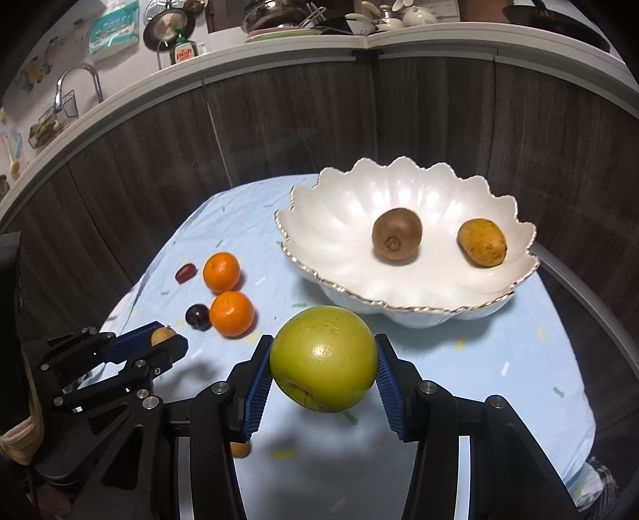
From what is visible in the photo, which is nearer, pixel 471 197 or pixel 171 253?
pixel 471 197

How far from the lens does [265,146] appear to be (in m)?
0.549

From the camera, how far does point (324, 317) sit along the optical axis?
0.099 m

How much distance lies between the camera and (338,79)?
49.8 cm

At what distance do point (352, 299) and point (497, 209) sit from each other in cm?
23.8

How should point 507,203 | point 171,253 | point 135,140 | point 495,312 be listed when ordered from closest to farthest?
point 495,312, point 507,203, point 171,253, point 135,140

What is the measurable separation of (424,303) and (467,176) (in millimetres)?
384

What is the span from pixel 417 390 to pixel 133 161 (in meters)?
0.662

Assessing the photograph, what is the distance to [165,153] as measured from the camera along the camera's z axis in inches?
17.34

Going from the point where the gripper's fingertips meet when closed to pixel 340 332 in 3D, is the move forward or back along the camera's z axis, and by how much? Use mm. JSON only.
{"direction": "back", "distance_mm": 36}

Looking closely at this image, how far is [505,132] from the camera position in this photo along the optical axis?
0.957 feet

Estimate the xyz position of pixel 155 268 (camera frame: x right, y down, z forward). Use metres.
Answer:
(-0.265, -0.011, 0.324)

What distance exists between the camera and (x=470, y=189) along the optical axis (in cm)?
28.5

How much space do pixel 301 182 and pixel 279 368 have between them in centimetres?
44.1

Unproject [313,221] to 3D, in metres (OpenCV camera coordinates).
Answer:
(-0.012, -0.068, 0.302)

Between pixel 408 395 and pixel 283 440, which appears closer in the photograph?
pixel 408 395

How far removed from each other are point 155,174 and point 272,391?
56.6cm

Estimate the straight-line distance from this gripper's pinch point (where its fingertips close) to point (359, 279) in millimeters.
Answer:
135

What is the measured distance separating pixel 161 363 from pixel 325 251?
0.694ft

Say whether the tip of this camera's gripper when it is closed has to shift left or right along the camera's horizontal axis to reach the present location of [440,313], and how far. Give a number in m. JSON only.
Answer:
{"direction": "right", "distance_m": 0.072}

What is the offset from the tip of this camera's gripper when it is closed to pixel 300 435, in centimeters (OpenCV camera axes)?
(-1.8, 8.2, 2.6)

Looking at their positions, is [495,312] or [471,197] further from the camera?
[471,197]

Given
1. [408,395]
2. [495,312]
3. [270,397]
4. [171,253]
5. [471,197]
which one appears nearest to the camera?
[408,395]

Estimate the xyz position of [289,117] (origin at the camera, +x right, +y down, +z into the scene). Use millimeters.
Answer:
(-84, -398, 524)

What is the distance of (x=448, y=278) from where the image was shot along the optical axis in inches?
9.33

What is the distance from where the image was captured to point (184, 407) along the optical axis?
0.067 meters

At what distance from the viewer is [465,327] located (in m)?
0.199
